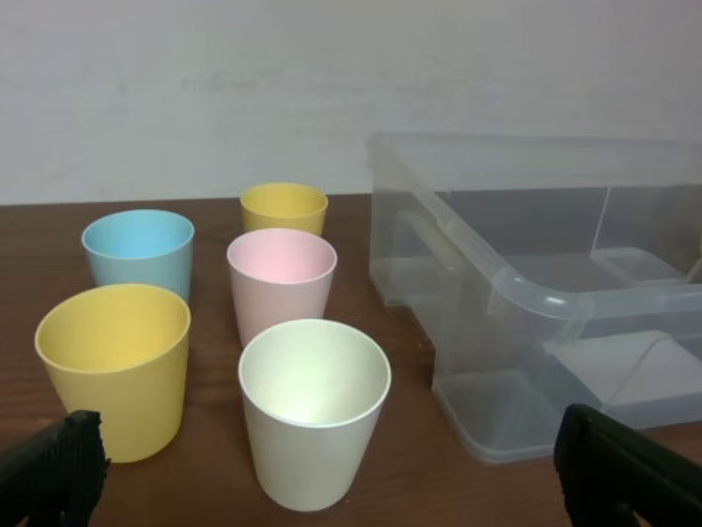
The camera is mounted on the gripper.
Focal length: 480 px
Which one is farther, camera-wise: the point at x=338, y=346 or the point at x=205, y=375? -> point at x=205, y=375
how far away is the point at x=416, y=252 from the camera in this shot
Measure in cm. -> 36.5
Range to the point at x=291, y=365, in cm? -> 27.9
Now find how far the point at x=205, y=375 is from the point at x=338, y=346. Measure in cm. -> 12.7
How far is the point at x=609, y=284 from me, looking through this camera, in cm? -> 51.8
The point at x=89, y=193 is how far from the camera, in cm? -> 55.4
